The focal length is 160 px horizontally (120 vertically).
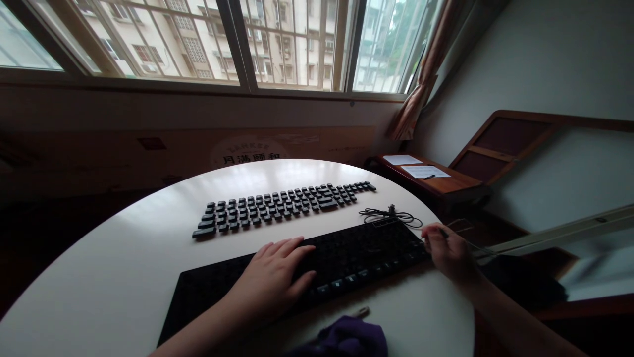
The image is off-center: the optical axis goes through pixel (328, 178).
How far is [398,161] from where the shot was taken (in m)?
1.38

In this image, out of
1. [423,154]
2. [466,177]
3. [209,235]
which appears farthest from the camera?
[423,154]

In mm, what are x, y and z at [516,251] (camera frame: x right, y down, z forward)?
(972, 498, 817)

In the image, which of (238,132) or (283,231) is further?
(238,132)

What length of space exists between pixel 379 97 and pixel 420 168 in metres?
0.92

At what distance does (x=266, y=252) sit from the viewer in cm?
27.0

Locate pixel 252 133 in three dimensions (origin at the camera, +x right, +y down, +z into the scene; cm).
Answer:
(-58.4, -46.9, 121.5)

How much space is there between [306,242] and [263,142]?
1200 mm

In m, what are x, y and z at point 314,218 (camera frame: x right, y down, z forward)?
(-0.034, 0.131, 0.399)

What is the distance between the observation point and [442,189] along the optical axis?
3.360 ft

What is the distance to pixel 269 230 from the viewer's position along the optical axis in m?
0.35

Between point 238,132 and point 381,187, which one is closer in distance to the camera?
point 381,187

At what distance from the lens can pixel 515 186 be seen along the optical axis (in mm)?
1122

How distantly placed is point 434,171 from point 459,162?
25.1cm

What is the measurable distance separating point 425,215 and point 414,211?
0.03 m

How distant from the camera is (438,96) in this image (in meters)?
1.39

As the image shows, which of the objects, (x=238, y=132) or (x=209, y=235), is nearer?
(x=209, y=235)

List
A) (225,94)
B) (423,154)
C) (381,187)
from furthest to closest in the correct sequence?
1. (423,154)
2. (225,94)
3. (381,187)

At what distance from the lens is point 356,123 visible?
1.50 meters

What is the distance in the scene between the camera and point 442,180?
113.5 cm

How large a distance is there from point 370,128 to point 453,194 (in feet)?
3.53

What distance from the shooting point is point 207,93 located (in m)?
1.05

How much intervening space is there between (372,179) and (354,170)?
0.10m
